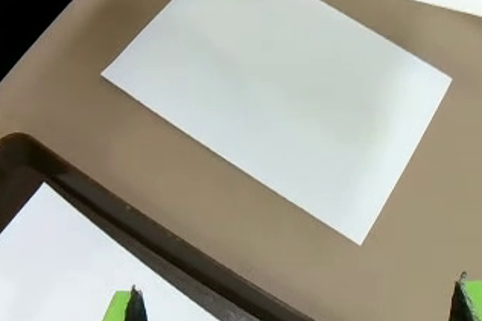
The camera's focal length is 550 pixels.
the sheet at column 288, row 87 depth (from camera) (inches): 21.2
